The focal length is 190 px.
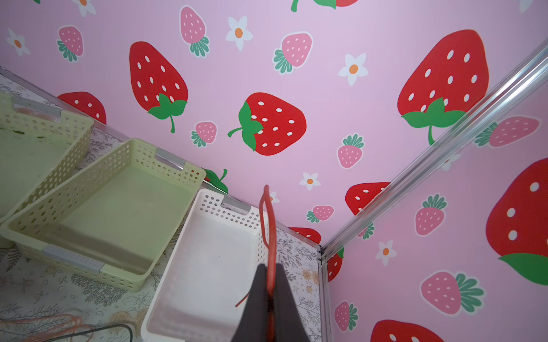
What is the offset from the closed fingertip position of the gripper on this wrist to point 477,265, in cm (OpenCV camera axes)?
(34.4, 10.4, 22.4)

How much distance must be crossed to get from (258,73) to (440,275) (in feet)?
1.805

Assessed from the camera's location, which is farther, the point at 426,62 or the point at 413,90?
the point at 413,90

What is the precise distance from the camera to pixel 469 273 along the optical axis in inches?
12.68

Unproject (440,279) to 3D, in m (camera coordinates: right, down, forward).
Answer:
(0.314, 0.198, 0.356)

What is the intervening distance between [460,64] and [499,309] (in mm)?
414

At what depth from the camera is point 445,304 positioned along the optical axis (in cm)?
33.2

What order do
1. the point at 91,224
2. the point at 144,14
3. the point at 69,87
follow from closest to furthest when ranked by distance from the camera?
the point at 91,224 → the point at 144,14 → the point at 69,87

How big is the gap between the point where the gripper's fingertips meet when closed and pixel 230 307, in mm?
404

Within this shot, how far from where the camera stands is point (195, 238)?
47.9cm

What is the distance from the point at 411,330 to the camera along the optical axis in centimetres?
35.9

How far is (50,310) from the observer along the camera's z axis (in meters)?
0.295

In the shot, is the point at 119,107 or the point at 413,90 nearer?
the point at 413,90

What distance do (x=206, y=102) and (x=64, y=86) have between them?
449mm

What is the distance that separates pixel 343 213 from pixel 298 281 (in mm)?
242

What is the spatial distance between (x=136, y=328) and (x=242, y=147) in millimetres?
427

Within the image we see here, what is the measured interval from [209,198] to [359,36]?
0.496 meters

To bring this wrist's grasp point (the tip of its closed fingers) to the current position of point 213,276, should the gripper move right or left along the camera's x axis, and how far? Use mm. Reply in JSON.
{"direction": "left", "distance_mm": 129}

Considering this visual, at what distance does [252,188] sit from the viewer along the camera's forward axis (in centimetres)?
64.3

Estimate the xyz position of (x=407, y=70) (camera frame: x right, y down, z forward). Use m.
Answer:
(0.299, -0.196, 0.420)

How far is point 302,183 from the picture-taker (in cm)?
60.4

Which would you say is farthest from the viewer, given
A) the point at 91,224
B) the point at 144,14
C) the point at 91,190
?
the point at 144,14

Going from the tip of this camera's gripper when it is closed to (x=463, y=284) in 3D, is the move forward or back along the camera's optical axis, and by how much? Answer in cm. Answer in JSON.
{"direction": "forward", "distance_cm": 22.8}

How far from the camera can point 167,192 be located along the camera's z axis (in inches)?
21.01

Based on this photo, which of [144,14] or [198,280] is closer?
[198,280]

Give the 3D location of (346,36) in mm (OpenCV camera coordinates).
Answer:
(161, -260, 412)

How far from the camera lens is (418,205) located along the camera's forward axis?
472mm
